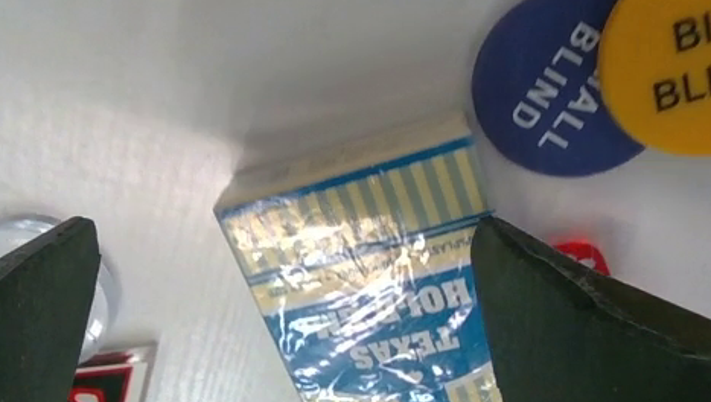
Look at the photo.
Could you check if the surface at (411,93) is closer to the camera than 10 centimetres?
No.
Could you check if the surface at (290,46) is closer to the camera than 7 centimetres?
No.
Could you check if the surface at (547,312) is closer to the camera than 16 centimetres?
Yes.
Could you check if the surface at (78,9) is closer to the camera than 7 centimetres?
No.
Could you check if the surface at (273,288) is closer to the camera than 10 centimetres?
No.
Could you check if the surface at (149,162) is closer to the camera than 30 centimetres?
Yes.
